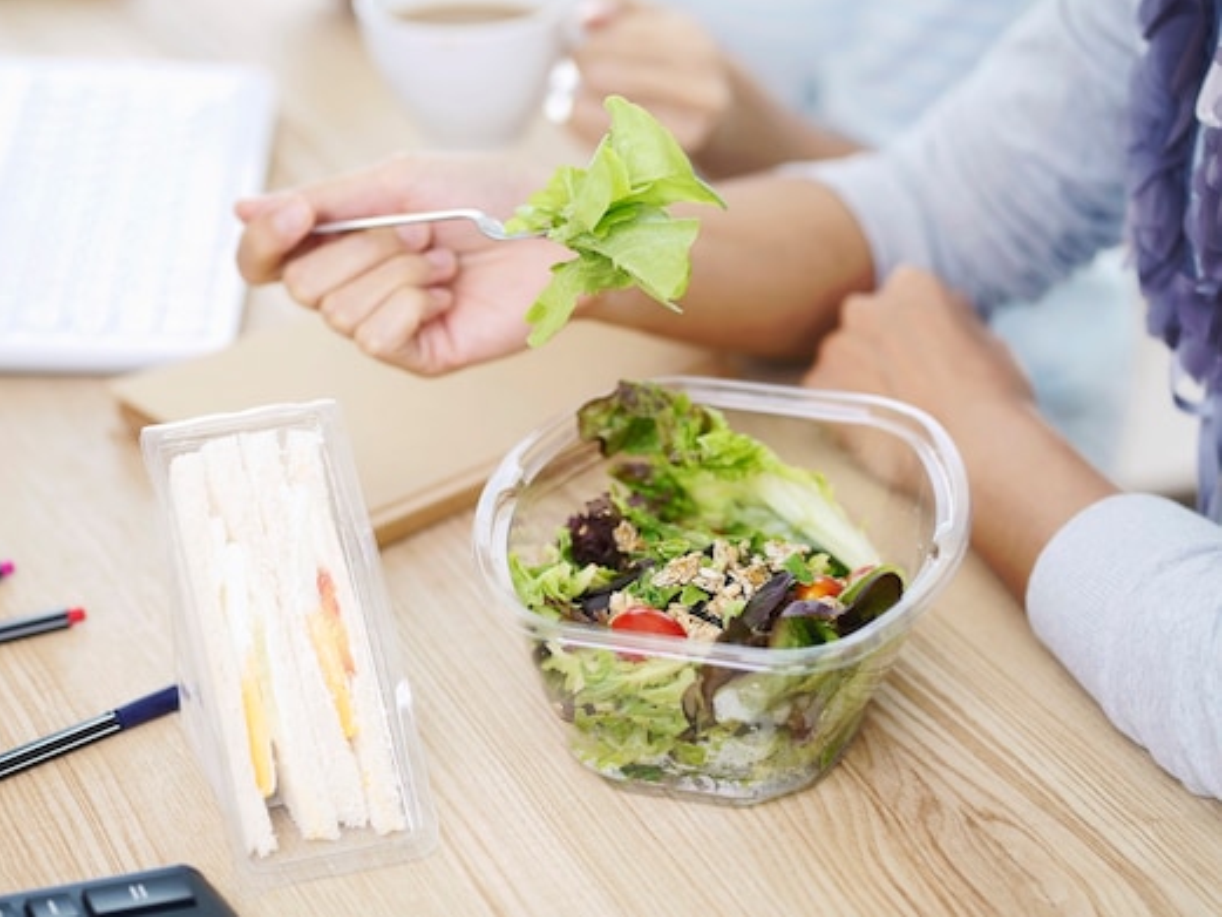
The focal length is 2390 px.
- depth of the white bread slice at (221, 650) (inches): 31.9
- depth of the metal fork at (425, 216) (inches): 35.1
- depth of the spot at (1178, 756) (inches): 32.5
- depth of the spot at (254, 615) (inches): 32.2
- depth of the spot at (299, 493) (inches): 33.3
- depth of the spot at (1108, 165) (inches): 42.8
